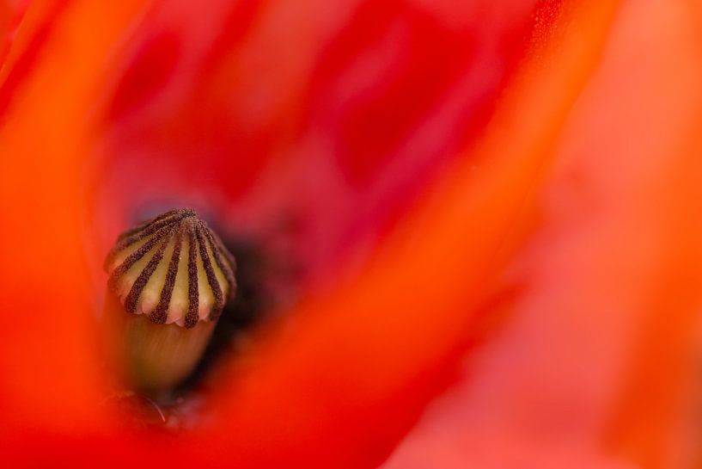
(1) In this picture, how far from the camera is the poppy seed capsule?
Solution: 104 millimeters.
(2) In this picture, how far from the camera is the spot at pixel 134,126?
Solution: 117 millimeters.
(3) In this picture, how far from the camera is the spot at pixel 196,171?
Solution: 120 millimeters.
